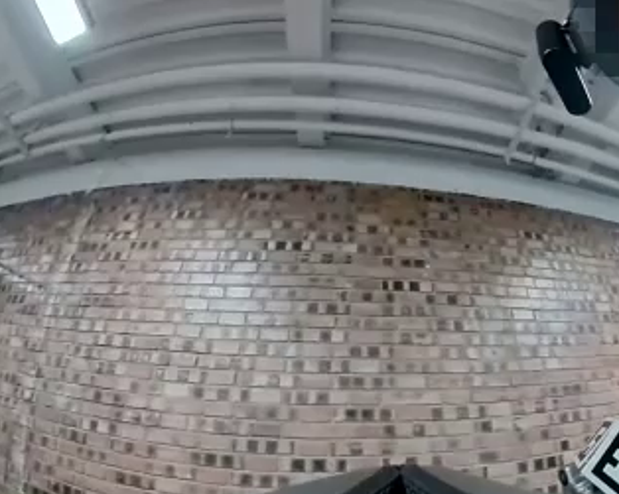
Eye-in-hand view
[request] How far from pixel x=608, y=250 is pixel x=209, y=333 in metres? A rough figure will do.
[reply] I'd say 2.2 m.
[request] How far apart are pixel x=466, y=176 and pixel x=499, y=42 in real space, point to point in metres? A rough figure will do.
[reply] Estimated: 0.8 m.
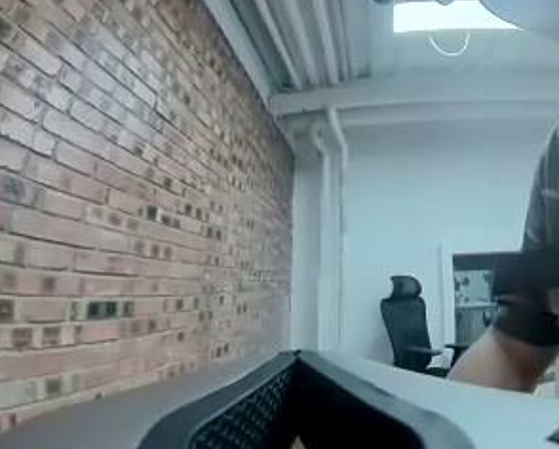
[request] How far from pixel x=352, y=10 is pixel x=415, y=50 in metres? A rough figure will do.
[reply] I'd say 0.6 m.
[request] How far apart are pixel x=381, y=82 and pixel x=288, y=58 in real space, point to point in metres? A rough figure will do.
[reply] Estimated: 0.7 m.
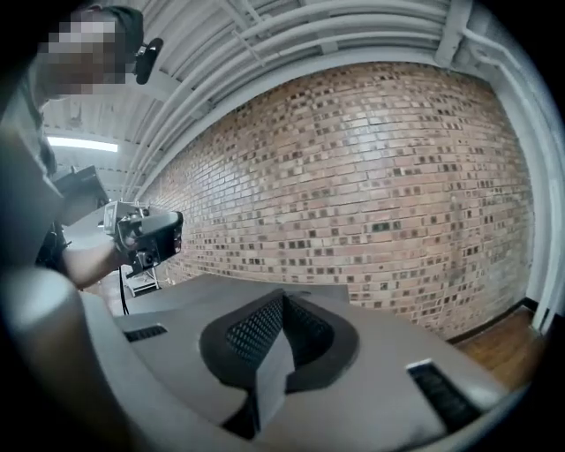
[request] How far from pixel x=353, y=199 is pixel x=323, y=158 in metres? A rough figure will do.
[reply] I'd say 0.3 m.
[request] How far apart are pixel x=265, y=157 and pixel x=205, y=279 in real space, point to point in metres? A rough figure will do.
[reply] Estimated: 1.1 m.
